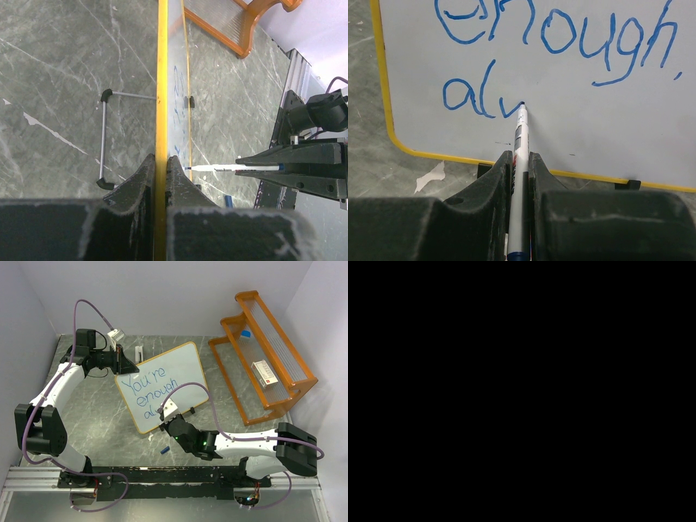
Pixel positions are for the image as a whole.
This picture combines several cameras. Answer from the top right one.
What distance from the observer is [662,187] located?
253mm

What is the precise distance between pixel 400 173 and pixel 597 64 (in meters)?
0.216

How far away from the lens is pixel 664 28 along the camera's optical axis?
17.0 centimetres

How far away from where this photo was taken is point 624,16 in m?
0.167

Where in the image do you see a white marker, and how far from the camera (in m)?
(520,136), 0.163 m

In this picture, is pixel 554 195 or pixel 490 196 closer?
pixel 554 195

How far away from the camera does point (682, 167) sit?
23.9cm

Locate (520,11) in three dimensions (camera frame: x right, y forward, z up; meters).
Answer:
(-0.001, 0.167, 0.084)

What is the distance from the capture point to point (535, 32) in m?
0.174

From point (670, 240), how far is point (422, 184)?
0.821 feet

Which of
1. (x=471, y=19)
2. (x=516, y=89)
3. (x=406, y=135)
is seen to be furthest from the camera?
(x=406, y=135)

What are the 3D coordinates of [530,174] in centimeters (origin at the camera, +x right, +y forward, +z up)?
(0.4, 11.7, -2.2)

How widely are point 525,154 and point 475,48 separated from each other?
0.094 m

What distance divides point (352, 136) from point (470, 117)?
136 millimetres

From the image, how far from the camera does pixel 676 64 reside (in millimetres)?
184

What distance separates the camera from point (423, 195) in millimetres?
242

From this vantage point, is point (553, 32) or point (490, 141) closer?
point (553, 32)

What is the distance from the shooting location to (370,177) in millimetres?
239
